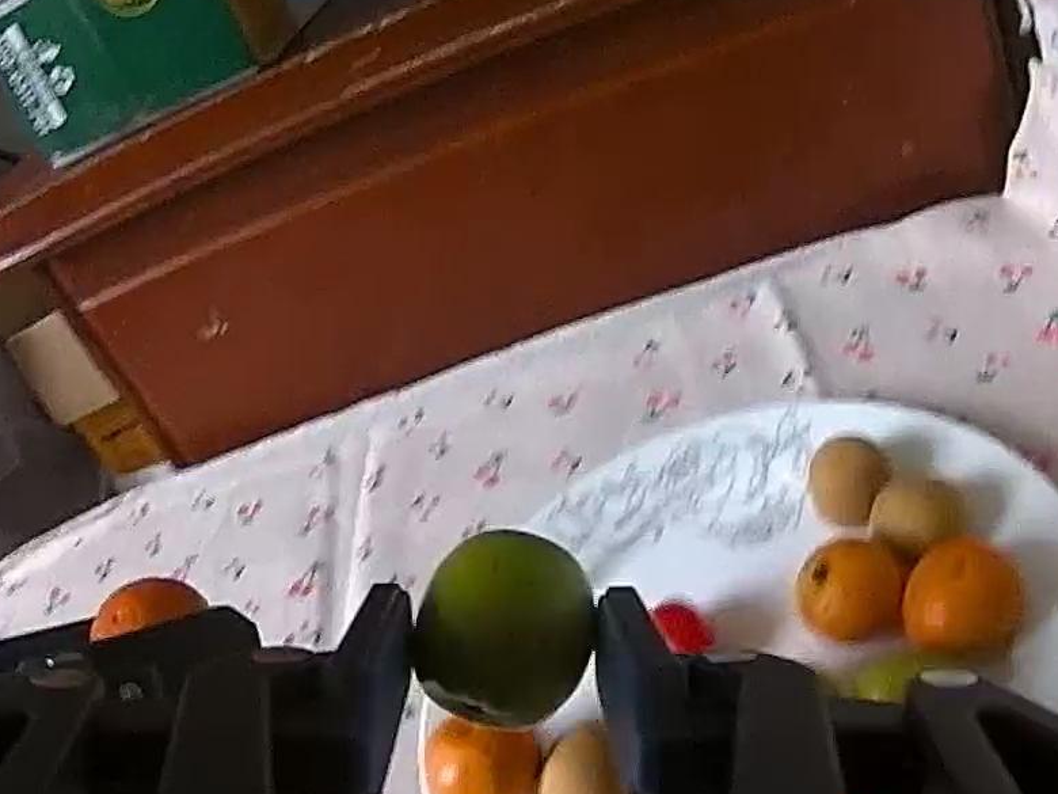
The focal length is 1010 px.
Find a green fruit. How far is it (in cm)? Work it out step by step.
Pixel: (502, 645)
Opposite edges: (470, 721), (541, 536)
Apparent size = sqrt((541 - 470)^2 + (721 - 536)^2) = 198 px
Physical size: about 2.8 cm
Distance = focal length * physical size / apparent size = 1010 * 2.8 / 198 = 14.3 cm
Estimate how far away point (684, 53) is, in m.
0.373
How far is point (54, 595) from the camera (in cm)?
46.1
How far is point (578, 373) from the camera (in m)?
0.425
